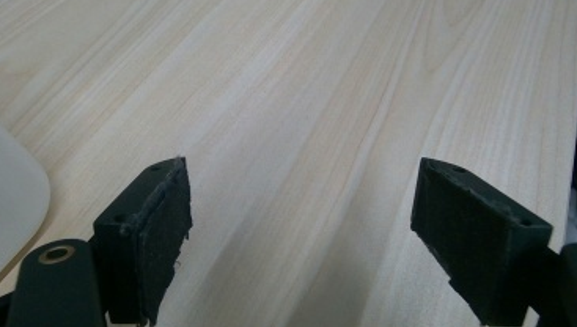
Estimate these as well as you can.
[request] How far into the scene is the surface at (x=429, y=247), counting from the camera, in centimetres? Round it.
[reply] approximately 9 centimetres
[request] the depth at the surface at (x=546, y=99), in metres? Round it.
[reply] approximately 0.17 metres
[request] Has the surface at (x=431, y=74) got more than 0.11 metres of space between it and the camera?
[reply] yes
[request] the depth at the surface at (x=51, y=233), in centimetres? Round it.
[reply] approximately 12 centimetres
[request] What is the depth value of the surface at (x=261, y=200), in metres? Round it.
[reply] approximately 0.14 metres
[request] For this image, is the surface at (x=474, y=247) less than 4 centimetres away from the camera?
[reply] no
